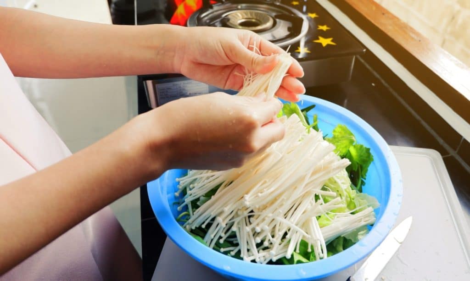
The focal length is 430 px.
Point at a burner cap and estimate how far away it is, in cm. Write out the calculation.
Pixel: (250, 20)
Edge pixels: (225, 16), (273, 22)
Span in pixels = √((273 − 225)² + (22 − 16)²) = 48 px
True span ≈ 8.5 cm
Distance from the camera = focal length × true span / span in pixels = 430 × 8.5 / 48 = 76.1 cm
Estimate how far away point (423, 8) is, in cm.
86.9
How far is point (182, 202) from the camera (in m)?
0.51
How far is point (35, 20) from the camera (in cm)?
46.7
